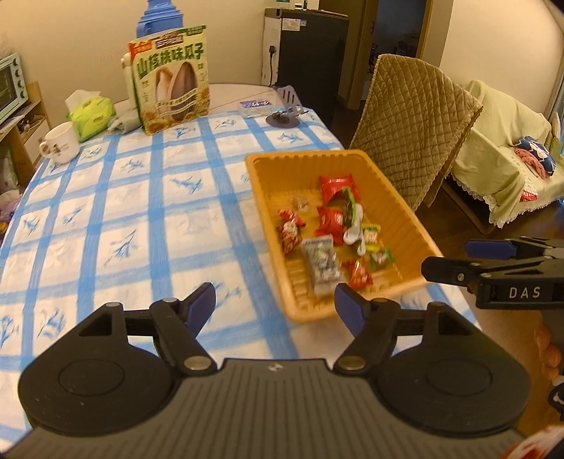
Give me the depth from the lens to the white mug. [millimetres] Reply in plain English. Estimated at 454 mm.
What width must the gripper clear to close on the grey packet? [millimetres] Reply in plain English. I'd put it at 39 mm.
